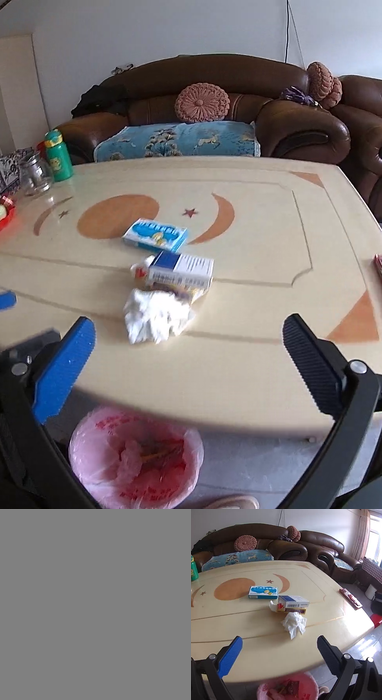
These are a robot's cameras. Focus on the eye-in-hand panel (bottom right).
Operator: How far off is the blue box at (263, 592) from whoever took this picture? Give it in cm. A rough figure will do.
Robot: Roughly 36 cm.
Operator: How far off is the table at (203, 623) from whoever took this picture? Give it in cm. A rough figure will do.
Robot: Roughly 23 cm.
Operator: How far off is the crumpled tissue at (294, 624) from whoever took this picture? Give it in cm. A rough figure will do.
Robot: Roughly 24 cm.
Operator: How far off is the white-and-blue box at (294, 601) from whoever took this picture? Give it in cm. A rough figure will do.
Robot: Roughly 28 cm.
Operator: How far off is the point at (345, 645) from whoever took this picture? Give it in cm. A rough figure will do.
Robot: Roughly 25 cm.
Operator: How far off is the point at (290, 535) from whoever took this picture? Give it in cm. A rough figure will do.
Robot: Roughly 143 cm.
